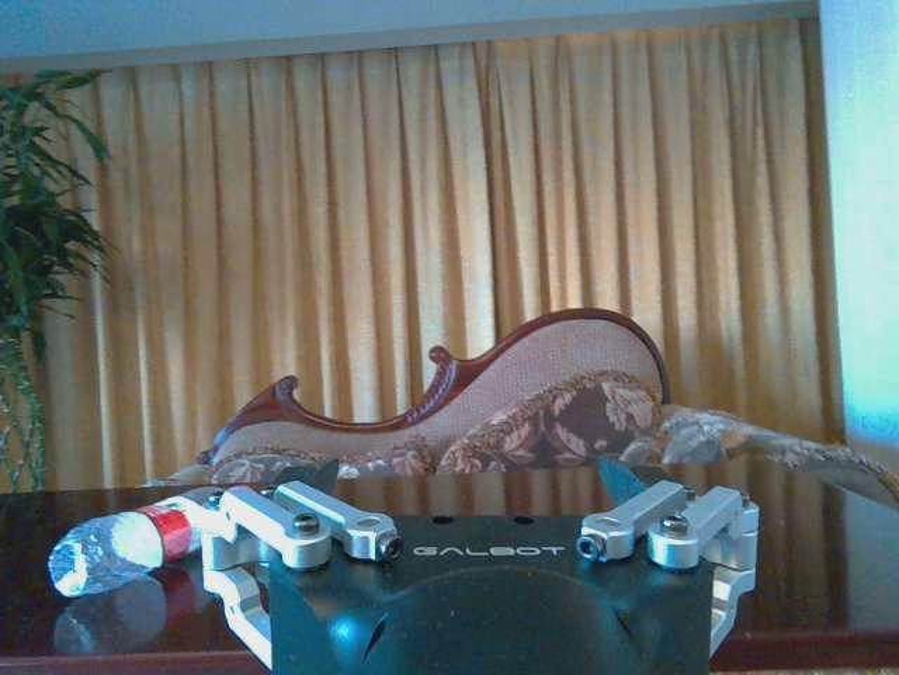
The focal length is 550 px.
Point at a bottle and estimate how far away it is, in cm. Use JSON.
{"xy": [104, 551], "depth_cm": 46.4}
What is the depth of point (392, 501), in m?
0.68
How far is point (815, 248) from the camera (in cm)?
245.9
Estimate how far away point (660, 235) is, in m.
2.51
